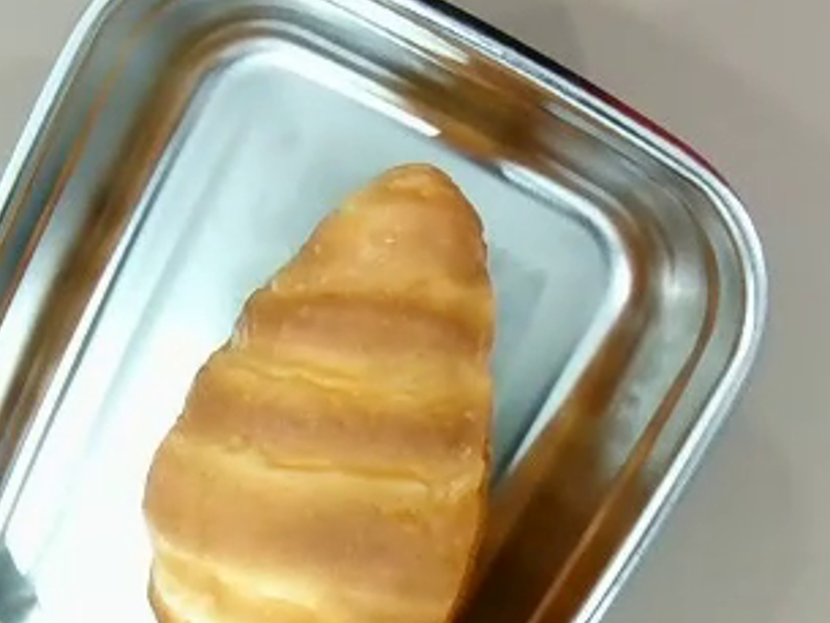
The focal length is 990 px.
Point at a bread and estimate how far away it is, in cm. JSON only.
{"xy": [330, 482], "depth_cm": 17.8}
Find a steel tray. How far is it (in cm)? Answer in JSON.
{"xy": [137, 273], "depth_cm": 21.1}
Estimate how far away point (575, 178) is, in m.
0.194
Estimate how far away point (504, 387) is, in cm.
21.1
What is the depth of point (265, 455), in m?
0.181
